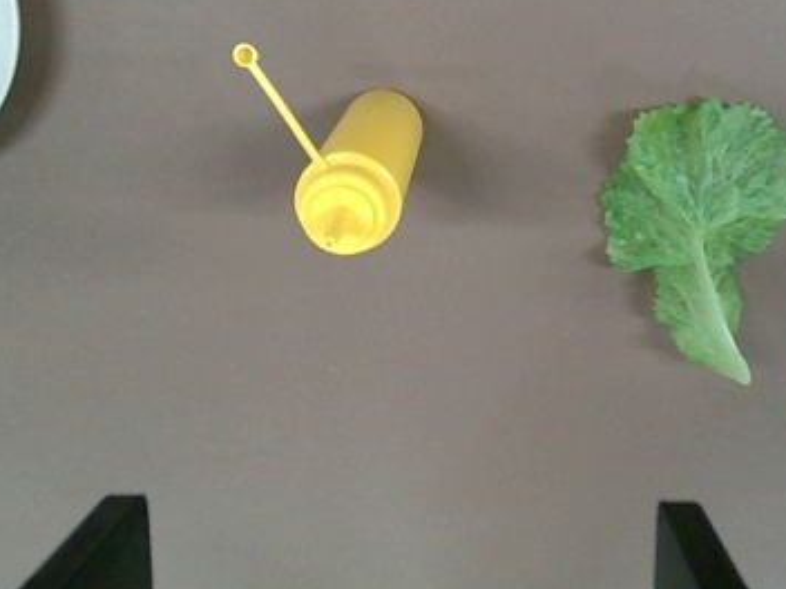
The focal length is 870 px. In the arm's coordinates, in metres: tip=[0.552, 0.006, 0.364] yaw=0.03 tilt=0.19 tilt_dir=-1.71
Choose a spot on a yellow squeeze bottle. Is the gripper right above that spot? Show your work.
Yellow squeeze bottle: pixel (351, 192)
Going straight down, the gripper lands at: (462, 124)
Error right in the picture ~ -0.043 m
Error up in the picture ~ 0.002 m
Picture right, in the arm's axes = (cos(yaw), sin(yaw)) = (cos(0.03), sin(0.03)) = (1.000, 0.030)
Picture up, in the arm's axes = (-sin(yaw), cos(yaw)) = (-0.030, 1.000)
Move = error right * picture right + error up * picture up = -0.043 * (1.000, 0.030) + 0.002 * (-0.030, 1.000) = (-0.043, 0.001) m
Target = tip + move = (0.552, 0.006) + (-0.043, 0.001) = (0.509, 0.007) m
Distance to move = sqrt((-0.043)**2 + 0.001**2) = 0.043 m
Lined up (within 0.02 m)? 0.043 >= 0.02, so no
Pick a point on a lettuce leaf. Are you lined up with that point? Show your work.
Lettuce leaf: pixel (702, 190)
Going straight down, the gripper lands at: (462, 124)
Error right in the picture ~ 0.139 m
Error up in the picture ~ -0.036 m
Picture right, in the arm's axes = (cos(yaw), sin(yaw)) = (cos(0.03), sin(0.03)) = (1.000, 0.030)
Picture up, in the arm's axes = (-sin(yaw), cos(yaw)) = (-0.030, 1.000)
Move = error right * picture right + error up * picture up = 0.139 * (1.000, 0.030) + (-0.036) * (-0.030, 1.000) = (0.140, -0.032) m
Target = tip + move = (0.552, 0.006) + (0.140, -0.032) = (0.692, -0.026) m
Distance to move = sqrt(0.140**2 + (-0.032)**2) = 0.144 m
Lined up (within 0.02 m)? 0.144 >= 0.02, so no
